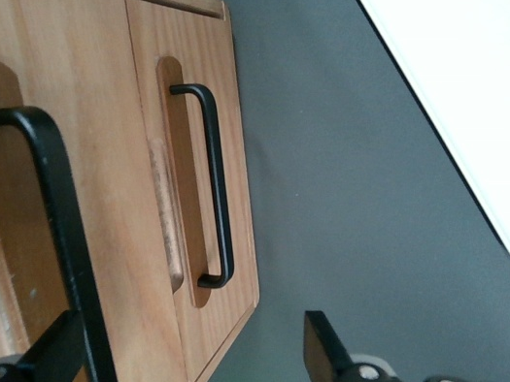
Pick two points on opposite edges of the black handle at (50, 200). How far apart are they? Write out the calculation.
Physical size ≈ 12.7 cm
Edge pixels: (14, 107), (114, 366)
Size in pixels = √((114 − 14)² + (366 − 107)²) = 278 px
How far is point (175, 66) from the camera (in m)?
0.289
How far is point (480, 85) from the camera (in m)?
0.299
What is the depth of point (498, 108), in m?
0.298
